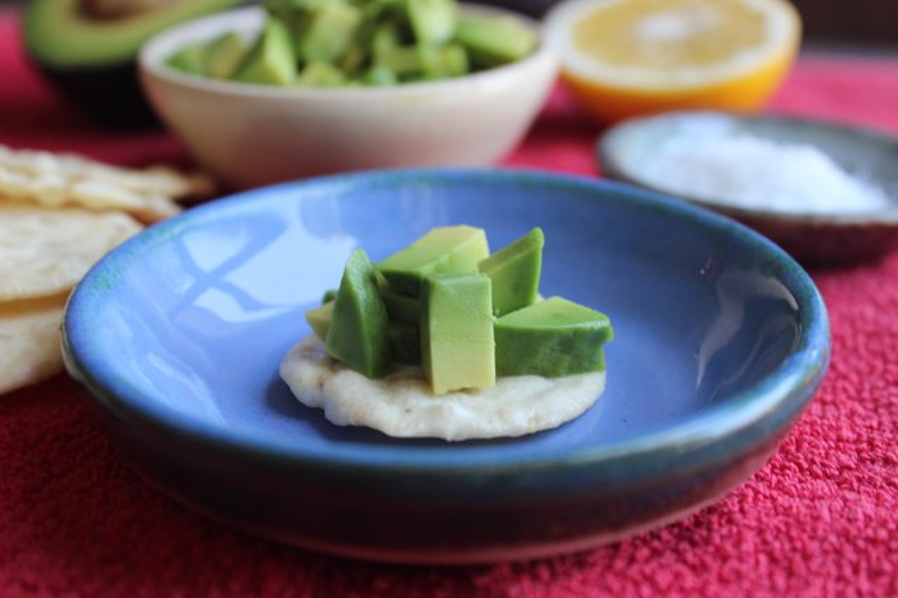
How far does the camera sit from the surface at (286, 503)? 0.205 m
please estimate depth for the crisp flatbread at (427, 407) 0.241 m
Let me know the depth of the diced avocado chunk at (359, 320). 0.250 m
How much more remote from the camera is the surface at (459, 37) than the surface at (505, 424)? 0.138 m
